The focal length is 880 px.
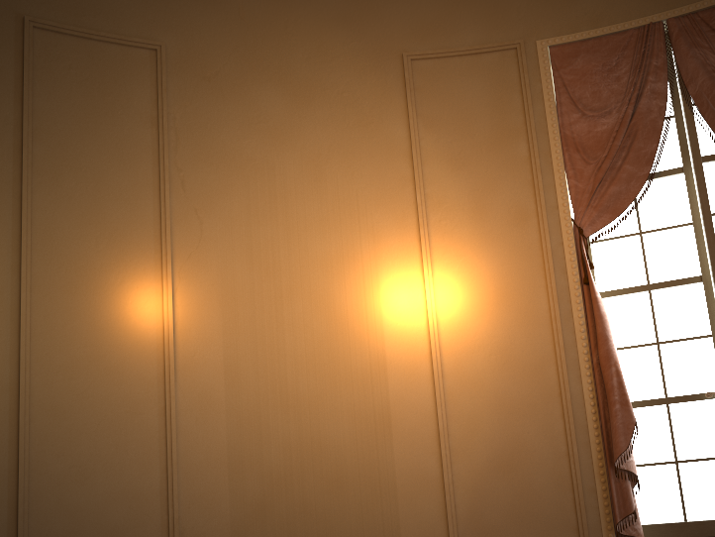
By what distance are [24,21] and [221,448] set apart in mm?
2324

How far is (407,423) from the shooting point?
455 cm

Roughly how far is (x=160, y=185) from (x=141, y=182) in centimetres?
10

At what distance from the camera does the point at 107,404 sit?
4201 millimetres

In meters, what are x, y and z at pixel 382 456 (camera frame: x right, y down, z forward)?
(0.13, 0.97, 4.50)

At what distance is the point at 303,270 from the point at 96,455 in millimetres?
1384

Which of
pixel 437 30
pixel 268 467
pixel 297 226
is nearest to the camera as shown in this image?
pixel 268 467

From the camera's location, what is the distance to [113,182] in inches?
177

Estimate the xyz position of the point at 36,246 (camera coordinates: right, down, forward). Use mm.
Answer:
(-1510, -104, 4229)

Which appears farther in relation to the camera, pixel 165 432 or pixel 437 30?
pixel 437 30

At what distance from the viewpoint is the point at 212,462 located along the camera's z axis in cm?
432

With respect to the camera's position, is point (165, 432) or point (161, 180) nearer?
point (165, 432)

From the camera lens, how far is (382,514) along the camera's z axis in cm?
442

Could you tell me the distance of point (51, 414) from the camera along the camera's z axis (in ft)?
13.3

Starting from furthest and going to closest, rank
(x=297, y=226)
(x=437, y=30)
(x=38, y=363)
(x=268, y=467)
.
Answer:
(x=437, y=30) > (x=297, y=226) > (x=268, y=467) > (x=38, y=363)

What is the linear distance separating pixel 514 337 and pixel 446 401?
19.7 inches

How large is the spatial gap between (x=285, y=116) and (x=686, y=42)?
223 centimetres

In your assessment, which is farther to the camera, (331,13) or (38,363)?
(331,13)

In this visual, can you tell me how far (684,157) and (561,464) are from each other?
1816 millimetres

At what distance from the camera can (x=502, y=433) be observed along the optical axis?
452 centimetres

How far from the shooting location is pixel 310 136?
4916mm

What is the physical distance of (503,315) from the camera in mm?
4674

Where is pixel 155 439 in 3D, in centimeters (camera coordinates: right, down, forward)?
(-96, 82, 425)
